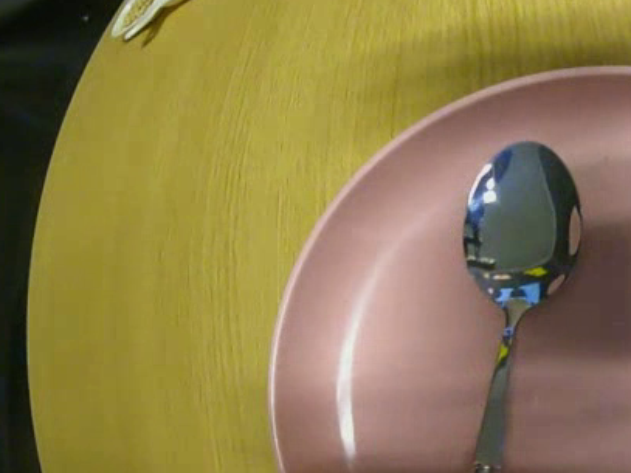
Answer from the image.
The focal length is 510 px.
Operator: Is the spoon at pixel <509, 343> more than 0.08 m from where the picture was taken? Return a boolean.
Robot: True
Operator: Is the surface at <194, 393> more than 0.1 m from where the picture was taken? Return a boolean.
Robot: True
Operator: Is the surface at <501, 149> more than 0.06 m from where the picture was taken? Return a boolean.
Robot: True
Operator: Is the surface at <624, 386> more than 0.06 m from where the picture was taken? Return a boolean.
Robot: True
Operator: Is the surface at <610, 210> more than 0.26 m from where the picture was taken? Return a boolean.
Robot: False
Operator: Is the surface at <503, 31> more than 0.26 m from where the picture was taken? Return a boolean.
Robot: False
Operator: Estimate how far from the lens the surface at <338, 58> is. Give it in m.
Robot: 0.226
Operator: So how far away from us is the surface at <428, 332> in this picture in m?
Robot: 0.149
